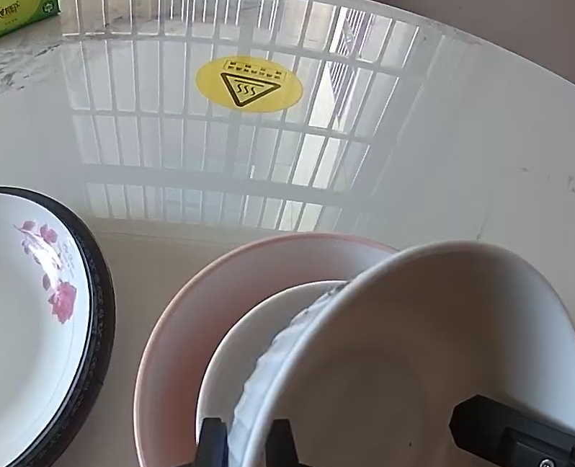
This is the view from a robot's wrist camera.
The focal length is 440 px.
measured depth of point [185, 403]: 14 centimetres.
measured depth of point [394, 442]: 14 centimetres.
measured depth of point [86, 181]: 28 centimetres.
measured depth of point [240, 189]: 30 centimetres.
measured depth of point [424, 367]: 14 centimetres.
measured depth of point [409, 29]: 57 centimetres.
